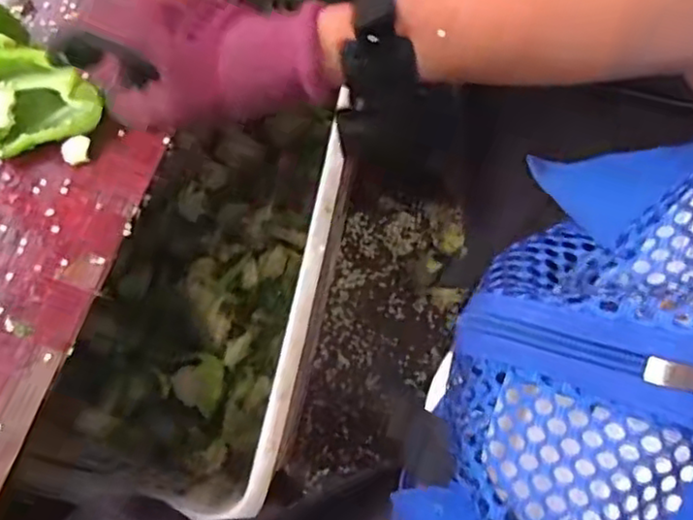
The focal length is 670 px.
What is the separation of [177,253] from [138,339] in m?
0.107

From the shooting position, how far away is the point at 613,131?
46.0 cm

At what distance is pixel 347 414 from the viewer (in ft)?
2.640

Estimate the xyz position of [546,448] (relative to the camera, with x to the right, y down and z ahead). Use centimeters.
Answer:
(6.6, 6.2, 22.6)

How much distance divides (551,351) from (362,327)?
0.596m

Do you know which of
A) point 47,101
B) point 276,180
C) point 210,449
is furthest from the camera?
point 276,180

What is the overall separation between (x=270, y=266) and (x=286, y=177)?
15.0 centimetres

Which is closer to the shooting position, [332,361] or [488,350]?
[488,350]

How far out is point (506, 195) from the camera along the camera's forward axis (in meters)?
0.480

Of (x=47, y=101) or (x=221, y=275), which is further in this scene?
(x=221, y=275)

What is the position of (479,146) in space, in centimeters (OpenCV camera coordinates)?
(9.5, -8.2, 48.1)

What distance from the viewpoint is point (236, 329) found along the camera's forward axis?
0.666 meters

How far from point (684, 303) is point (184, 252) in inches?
24.26

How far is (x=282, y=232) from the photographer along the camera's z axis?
672mm

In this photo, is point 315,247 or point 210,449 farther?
point 210,449

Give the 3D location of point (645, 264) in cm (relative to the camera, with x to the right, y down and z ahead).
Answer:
(10.4, 0.1, 23.7)

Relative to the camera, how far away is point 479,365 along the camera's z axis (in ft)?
0.814

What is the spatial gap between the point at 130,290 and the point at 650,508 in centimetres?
61.7

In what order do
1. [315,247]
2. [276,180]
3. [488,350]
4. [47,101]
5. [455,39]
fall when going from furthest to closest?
[276,180] > [315,247] > [47,101] > [455,39] > [488,350]

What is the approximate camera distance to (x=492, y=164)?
48.1cm

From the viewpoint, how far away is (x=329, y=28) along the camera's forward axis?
336 mm

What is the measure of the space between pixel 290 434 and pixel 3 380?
41.7cm

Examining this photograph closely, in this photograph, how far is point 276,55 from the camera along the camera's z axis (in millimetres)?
336
